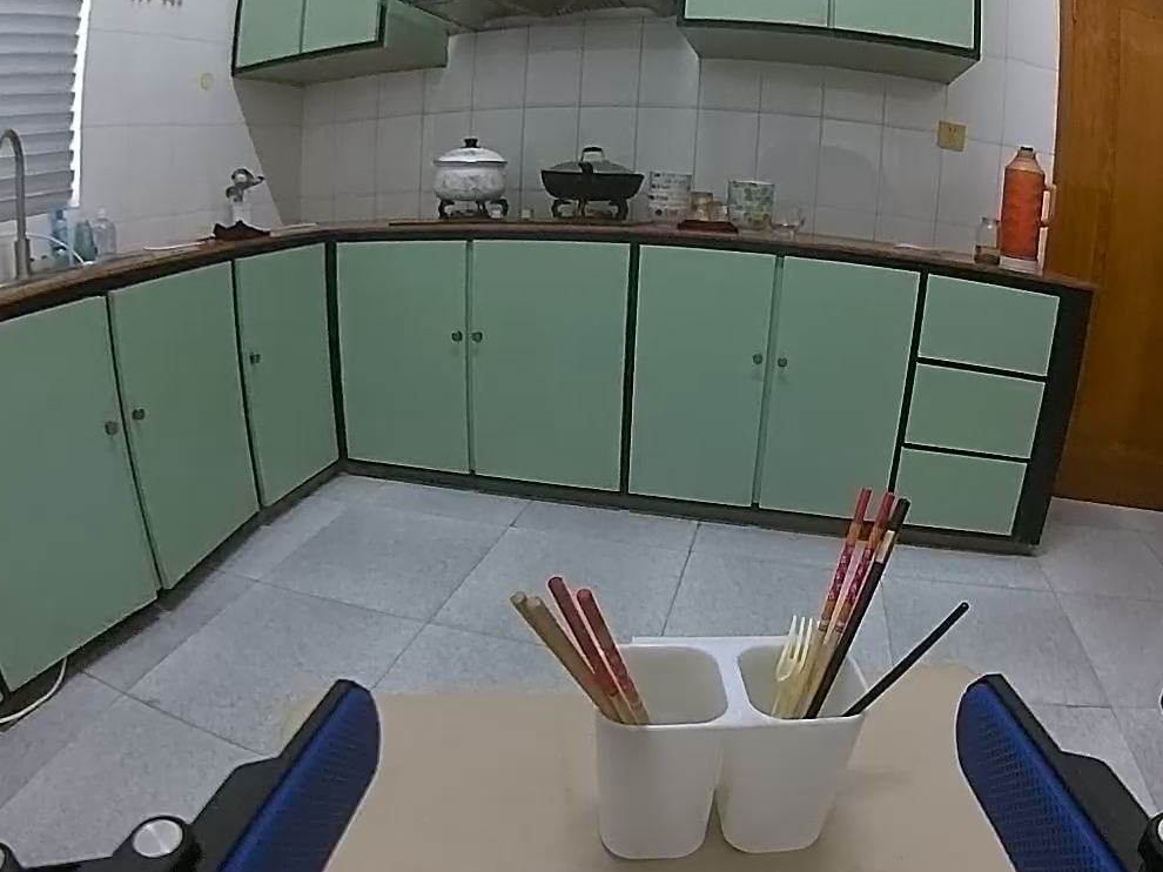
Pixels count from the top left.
Based on the photo, the length of the cabinets is estimated at 677 mm.
Comparing the flask with the cream fork, the object at greater depth is the flask.
Checking the cabinets against the chopsticks, the one with less depth is the chopsticks.
Looking through the camera, the doors are about 1895 mm away.
The image puts the utensil holder at a depth of 369 mm.
The doors at (1156, 219) lie at a distance from the utensil holder at (727, 765) of about 2438 mm.
